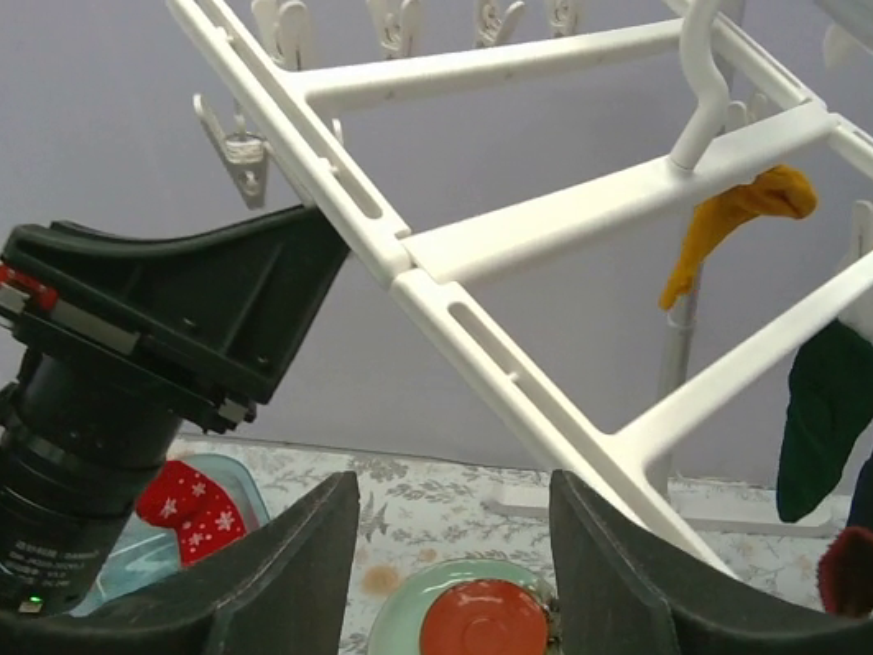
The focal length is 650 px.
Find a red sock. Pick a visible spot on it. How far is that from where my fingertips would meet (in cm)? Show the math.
Where the fingertips would meet: pixel (451, 485), depth ≈ 14.9 cm
Red sock: pixel (184, 502), depth ≈ 72.9 cm
Ahead = object depth - fingertip depth = 72.9 - 14.9 = 58.0 cm
Right of the fingertips ≈ -30.8 cm
Down from the fingertips ≈ 9.5 cm
Straight-line distance = sqrt(ahead^2 + right^2 + down^2) = sqrt(58.0^2 + (-30.8)^2 + 9.5^2) = 66.4 cm
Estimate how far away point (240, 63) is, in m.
0.216
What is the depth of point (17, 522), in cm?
23.6
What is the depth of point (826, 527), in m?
0.688
